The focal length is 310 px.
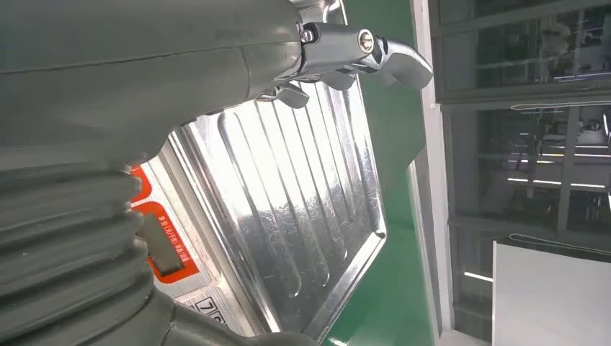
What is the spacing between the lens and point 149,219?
0.203 meters

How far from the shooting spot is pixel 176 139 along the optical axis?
0.196 meters

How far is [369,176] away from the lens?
16.07 inches

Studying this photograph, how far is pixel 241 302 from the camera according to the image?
0.253 meters

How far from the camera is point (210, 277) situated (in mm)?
234

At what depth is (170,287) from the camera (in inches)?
8.70

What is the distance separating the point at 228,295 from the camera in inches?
9.71

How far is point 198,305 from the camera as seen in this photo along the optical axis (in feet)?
0.774

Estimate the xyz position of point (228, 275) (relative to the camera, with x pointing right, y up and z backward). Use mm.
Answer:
(-61, -78, -241)

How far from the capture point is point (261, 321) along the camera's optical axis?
0.871 feet

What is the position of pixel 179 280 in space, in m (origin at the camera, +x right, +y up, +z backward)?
(-0.093, -0.075, -0.223)
